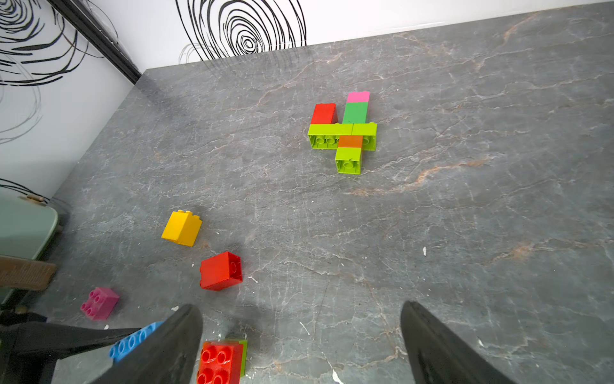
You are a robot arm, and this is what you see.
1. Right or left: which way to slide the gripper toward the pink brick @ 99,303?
left
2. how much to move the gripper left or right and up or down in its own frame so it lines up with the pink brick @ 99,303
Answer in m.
0.287 to the left and 0.181 down
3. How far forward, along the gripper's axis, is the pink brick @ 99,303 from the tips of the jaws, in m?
0.141
